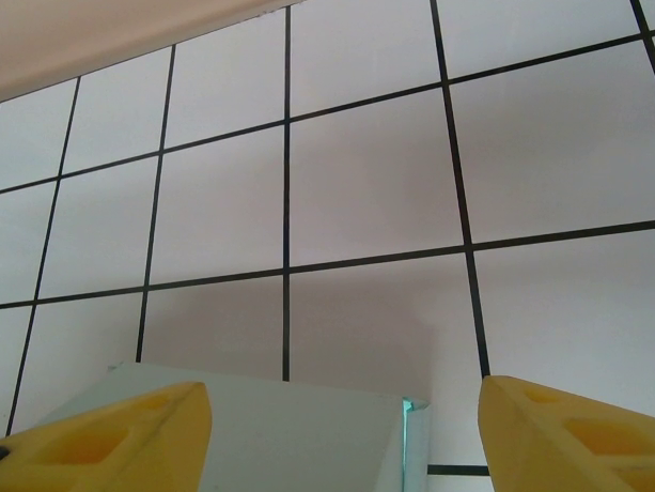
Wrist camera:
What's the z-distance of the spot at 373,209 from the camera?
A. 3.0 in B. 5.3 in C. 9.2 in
C
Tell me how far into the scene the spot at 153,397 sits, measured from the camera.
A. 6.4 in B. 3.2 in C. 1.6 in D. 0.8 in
B
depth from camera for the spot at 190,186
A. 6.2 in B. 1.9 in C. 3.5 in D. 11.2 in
D
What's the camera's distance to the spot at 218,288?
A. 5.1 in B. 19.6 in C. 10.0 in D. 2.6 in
C
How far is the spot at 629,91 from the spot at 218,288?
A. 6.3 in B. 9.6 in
B
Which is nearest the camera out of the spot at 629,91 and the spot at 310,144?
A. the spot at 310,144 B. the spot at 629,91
B
